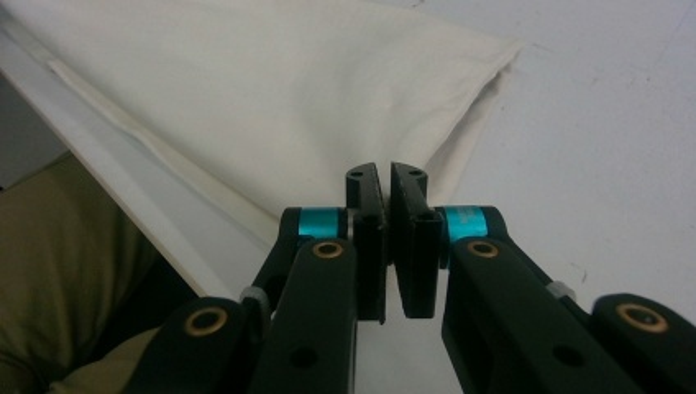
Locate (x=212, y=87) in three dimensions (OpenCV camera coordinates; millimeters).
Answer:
(-72, -58, 190)

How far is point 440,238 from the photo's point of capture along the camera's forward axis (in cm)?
7.9

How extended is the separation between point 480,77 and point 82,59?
0.248 metres

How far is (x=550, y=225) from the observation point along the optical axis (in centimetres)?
15.1

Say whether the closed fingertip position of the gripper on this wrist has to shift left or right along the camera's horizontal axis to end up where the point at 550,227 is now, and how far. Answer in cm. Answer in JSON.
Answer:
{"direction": "right", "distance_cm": 7.7}

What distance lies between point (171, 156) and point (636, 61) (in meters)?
0.274

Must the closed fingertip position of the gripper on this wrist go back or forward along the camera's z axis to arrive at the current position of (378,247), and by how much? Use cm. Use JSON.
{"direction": "back", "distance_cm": 3.0}

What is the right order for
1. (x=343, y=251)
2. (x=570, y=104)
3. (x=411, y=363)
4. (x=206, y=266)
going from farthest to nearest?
1. (x=570, y=104)
2. (x=206, y=266)
3. (x=411, y=363)
4. (x=343, y=251)

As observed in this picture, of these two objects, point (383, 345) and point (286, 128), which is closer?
point (383, 345)

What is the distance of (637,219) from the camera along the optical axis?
15.0 centimetres

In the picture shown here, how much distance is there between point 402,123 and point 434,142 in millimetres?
18

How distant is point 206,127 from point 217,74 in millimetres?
41

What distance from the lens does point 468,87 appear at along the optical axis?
191mm

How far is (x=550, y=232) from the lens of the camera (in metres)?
0.149

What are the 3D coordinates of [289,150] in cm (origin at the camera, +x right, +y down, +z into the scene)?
(-2.6, -2.1, 16.1)

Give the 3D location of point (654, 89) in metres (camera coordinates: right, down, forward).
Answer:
(0.172, -0.060, 0.198)

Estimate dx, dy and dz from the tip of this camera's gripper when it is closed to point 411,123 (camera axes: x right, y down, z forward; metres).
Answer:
(0.019, -0.039, 0.046)

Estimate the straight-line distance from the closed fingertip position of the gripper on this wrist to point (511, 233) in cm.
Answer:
7.1

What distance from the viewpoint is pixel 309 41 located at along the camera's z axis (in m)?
0.214

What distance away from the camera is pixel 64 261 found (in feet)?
0.920

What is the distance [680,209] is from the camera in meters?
0.152

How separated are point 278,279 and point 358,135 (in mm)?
98

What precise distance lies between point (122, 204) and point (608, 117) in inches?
9.90

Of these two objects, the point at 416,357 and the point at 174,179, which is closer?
the point at 416,357

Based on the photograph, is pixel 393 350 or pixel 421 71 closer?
pixel 393 350

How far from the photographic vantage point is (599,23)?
239mm

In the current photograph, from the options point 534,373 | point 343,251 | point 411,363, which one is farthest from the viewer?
point 411,363
